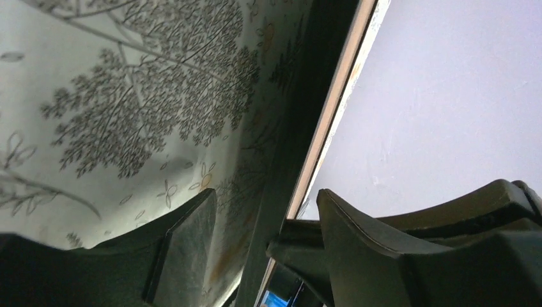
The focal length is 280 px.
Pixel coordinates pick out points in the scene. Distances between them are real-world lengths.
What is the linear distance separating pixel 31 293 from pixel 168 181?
95 millimetres

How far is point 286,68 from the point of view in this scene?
20.8 cm

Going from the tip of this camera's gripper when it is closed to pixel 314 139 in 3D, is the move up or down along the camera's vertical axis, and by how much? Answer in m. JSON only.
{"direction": "up", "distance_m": 0.027}

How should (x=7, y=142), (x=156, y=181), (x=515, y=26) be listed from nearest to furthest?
(x=7, y=142) < (x=156, y=181) < (x=515, y=26)

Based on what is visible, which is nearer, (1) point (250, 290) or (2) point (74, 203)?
(2) point (74, 203)

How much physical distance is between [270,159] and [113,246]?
21.0 centimetres

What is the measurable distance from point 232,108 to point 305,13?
3.81 inches

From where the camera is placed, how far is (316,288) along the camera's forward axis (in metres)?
0.160

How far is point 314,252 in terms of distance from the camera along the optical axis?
15.0 centimetres

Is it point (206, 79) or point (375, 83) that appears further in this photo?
point (375, 83)

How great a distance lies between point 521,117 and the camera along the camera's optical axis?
606 millimetres

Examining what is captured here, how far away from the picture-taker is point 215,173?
0.176m

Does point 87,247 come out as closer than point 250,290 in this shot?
Yes

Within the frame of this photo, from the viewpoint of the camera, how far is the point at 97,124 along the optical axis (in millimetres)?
85

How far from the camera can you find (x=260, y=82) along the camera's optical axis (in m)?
0.178

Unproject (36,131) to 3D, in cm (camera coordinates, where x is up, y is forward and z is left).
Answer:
(0.6, 7.0, 6.1)

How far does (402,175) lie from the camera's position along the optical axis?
28.48 inches

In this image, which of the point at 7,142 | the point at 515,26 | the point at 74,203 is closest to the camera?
the point at 7,142

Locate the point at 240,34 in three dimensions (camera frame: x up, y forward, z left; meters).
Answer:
(0.060, 0.135, 0.016)

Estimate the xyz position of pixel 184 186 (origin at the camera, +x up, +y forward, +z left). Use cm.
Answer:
(-1.6, 14.8, 4.7)

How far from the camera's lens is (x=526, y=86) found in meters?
0.593

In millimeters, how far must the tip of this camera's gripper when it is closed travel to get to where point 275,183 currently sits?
6

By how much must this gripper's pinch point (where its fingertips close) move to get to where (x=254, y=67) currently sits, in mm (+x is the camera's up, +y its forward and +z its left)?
(71, 13, 9)

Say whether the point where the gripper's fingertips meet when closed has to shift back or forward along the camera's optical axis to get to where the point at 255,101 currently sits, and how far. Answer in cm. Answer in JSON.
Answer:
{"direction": "forward", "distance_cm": 3.4}

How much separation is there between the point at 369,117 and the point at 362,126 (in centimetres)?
2.9

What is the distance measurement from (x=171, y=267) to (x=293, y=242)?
8.6cm

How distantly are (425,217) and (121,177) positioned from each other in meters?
0.141
